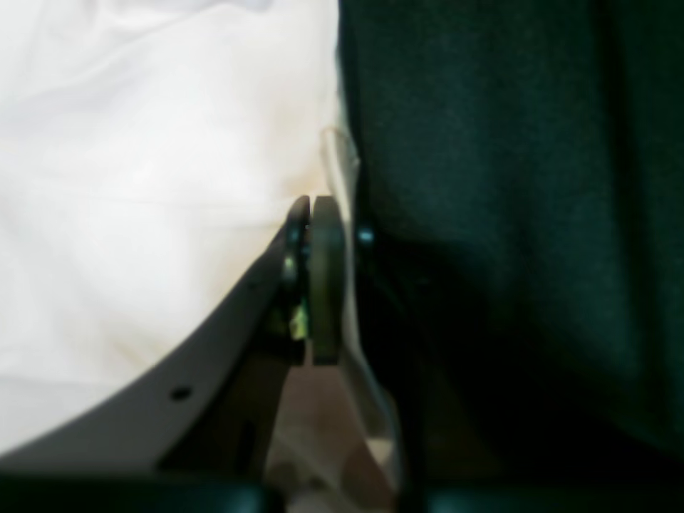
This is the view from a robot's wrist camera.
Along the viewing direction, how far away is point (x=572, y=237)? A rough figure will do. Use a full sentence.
From where the picture was taken, point (x=572, y=237) is about 0.11 metres away.
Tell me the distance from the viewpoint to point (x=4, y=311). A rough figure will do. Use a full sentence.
From the viewpoint of this photo, point (x=4, y=311) is 0.16 metres away.
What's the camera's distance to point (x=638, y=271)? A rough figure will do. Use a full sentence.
In this image, the depth of point (x=638, y=271) is roughly 0.11 metres.
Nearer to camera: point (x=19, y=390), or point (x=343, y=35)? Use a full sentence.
The nearer to the camera, of point (x=19, y=390) and point (x=343, y=35), is point (x=343, y=35).
